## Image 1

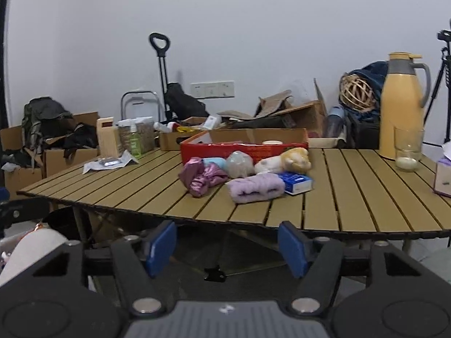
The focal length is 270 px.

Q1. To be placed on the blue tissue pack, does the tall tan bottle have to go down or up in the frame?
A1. down

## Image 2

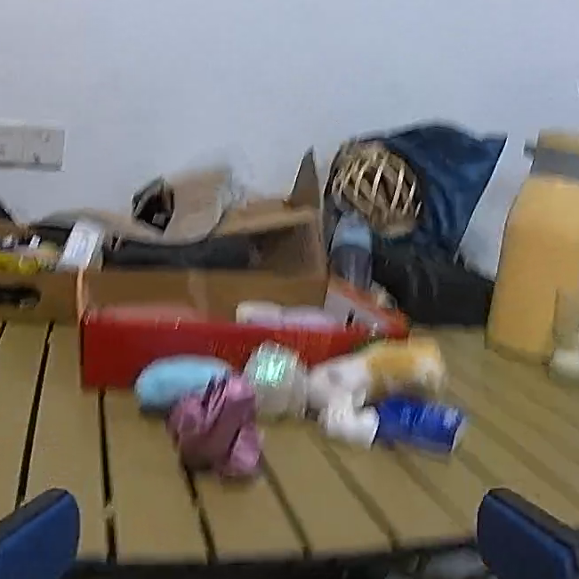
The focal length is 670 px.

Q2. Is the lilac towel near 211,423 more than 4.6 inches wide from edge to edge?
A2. no

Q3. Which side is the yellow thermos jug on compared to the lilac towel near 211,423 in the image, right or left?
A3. right

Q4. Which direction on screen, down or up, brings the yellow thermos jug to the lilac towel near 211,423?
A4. down

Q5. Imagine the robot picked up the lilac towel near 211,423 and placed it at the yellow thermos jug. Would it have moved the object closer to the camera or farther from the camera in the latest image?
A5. farther

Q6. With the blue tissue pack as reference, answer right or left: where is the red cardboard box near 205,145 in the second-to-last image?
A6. left

